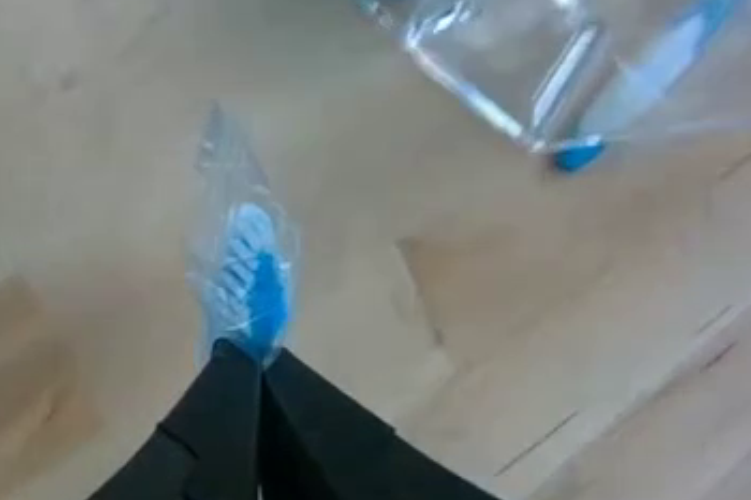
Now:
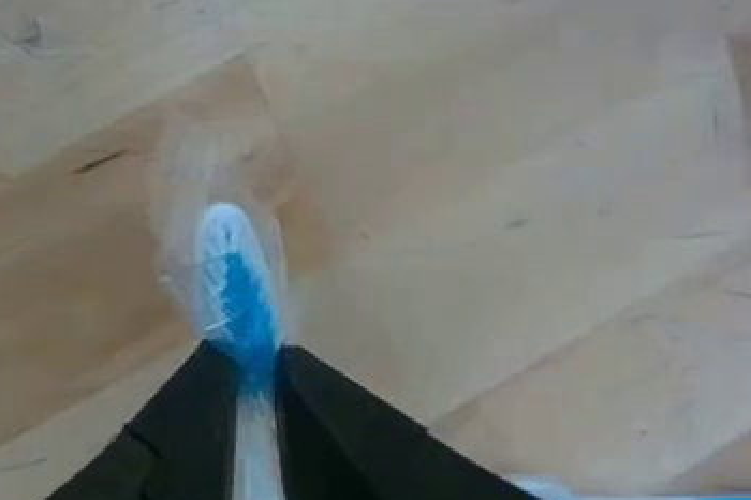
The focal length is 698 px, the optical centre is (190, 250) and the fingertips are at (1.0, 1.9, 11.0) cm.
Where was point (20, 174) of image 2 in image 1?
out of view
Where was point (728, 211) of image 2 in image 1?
[418, 369]
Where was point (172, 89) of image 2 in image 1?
out of view
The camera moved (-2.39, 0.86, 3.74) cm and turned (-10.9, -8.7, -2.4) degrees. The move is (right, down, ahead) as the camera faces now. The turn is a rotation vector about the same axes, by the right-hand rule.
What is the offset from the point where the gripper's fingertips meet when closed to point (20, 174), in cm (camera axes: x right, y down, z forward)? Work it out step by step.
Same point in image 1: out of view, so can't triangulate
Depth ≈ 12.4 cm
Right of the camera = (x - centre x) · depth / focal length = (20 - 190) · 12.4 / 698 = -3.0 cm
Down from the camera = (y - centre y) · depth / focal length = (174 - 250) · 12.4 / 698 = -1.4 cm
Offset = (right, down, depth) - fingertips = (-3.0, -1.4, 12.4) - (1.0, 1.9, 11.0) = (-4.0, -3.3, 1.4) cm
Between the fingers? no
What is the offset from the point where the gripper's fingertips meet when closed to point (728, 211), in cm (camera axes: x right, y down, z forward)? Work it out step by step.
Same point in image 1: (418, 369)
Lens distortion: small
With the camera's turn undone = (418, 369) rotated by (10.9, 8.7, 2.4) degrees = (535, 250)
Disparity in x = 535 - 728 = -193 px
Pixels from centre = 535 - 190 = 345 px
Depth = (focal length · move right - pixels from centre · move ahead) / disparity = (698 · (-2.39) - 345 · 3.74) / (-193) = (-1668.22 - 1290.3) / (-193) = -2958.52 / (-193) = 15.3 cm
Right of the camera ≈ 12.0 cm
Down from the camera ≈ -0.9 cm
Offset = (right, down, depth) - fingertips = (12.0, -0.9, 15.3) - (1.0, 1.9, 11.0) = (11.0, -2.8, 4.3) cm
Between the fingers? no
